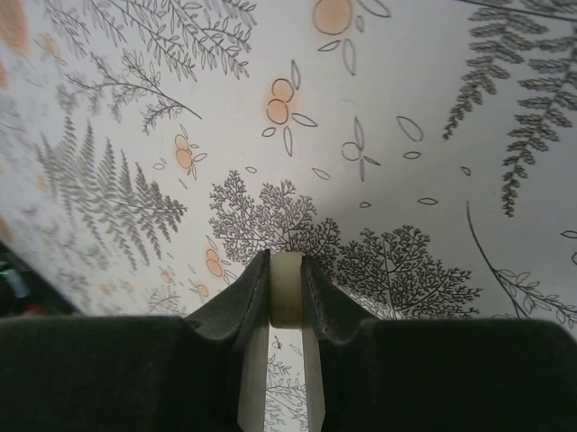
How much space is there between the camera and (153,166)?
185 mm

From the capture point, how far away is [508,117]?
0.091 metres

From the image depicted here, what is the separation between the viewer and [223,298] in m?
0.094

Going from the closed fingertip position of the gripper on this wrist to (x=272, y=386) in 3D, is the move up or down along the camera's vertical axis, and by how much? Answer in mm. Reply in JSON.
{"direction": "down", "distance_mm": 80}

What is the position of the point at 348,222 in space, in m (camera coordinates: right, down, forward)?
(0.021, 0.003, 0.131)

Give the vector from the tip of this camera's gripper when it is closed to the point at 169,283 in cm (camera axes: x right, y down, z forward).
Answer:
(-7.5, 2.4, 7.6)

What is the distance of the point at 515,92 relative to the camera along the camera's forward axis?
0.088m

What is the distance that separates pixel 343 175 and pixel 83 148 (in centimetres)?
17.7

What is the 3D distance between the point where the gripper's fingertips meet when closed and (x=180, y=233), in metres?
0.075

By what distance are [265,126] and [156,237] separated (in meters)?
0.114

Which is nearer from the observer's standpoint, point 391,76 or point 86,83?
point 391,76

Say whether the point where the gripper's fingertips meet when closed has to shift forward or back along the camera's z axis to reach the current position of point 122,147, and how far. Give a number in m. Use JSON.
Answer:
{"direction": "forward", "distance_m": 0.045}

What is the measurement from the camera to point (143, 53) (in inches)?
6.16

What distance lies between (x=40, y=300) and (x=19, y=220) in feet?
0.314

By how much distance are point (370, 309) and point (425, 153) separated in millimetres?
67

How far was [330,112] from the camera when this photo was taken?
4.65 inches

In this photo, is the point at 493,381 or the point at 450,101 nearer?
the point at 493,381

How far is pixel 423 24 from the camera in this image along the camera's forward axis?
0.306 ft

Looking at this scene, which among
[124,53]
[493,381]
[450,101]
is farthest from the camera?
[124,53]

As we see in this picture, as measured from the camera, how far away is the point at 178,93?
0.154m

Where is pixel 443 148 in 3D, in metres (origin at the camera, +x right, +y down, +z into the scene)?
(0.044, -0.019, 0.103)

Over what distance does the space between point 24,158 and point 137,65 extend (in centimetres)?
18.3

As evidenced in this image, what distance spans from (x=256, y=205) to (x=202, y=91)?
0.172ft

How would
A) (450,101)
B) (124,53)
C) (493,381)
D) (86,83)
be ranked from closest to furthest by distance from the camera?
(493,381) < (450,101) < (124,53) < (86,83)

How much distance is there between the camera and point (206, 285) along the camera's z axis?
20.1cm

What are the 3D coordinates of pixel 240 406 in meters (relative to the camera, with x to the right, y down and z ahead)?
(-0.009, 0.033, 0.061)

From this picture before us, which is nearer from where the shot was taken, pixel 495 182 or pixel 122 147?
pixel 495 182
